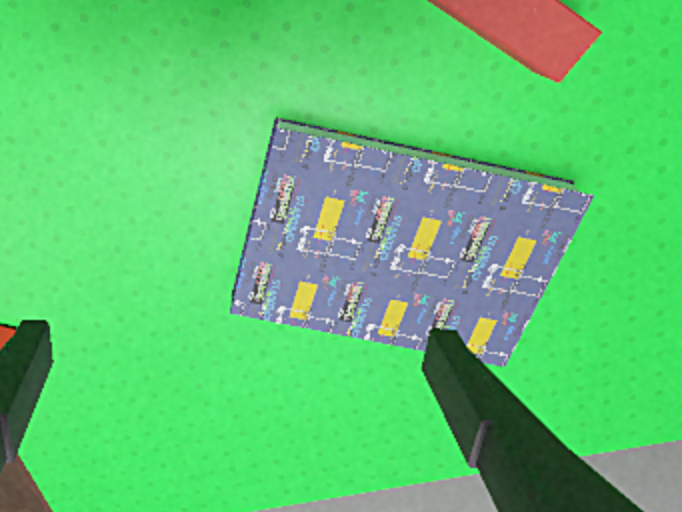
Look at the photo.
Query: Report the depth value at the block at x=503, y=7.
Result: 26.0 cm
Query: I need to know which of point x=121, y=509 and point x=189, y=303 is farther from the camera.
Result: point x=121, y=509
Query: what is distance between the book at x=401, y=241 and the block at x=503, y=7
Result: 12.7 cm
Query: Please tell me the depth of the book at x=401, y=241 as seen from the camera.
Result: 32.2 cm
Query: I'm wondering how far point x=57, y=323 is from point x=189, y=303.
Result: 9.0 cm
